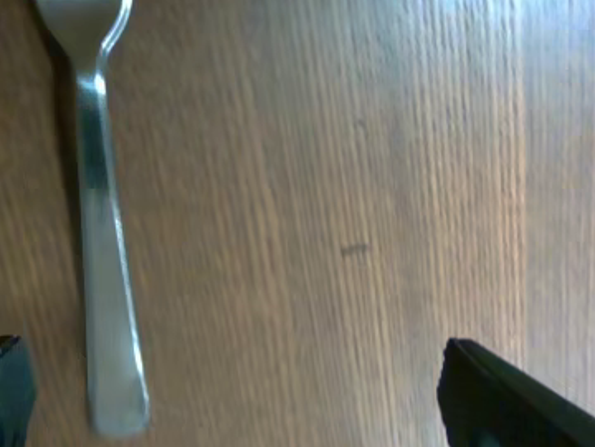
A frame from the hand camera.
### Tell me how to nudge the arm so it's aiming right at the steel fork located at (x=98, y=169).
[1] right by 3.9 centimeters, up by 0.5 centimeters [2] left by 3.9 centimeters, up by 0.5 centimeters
[2]

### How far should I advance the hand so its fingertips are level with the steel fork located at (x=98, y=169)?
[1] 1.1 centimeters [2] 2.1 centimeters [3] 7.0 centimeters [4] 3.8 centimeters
[3]

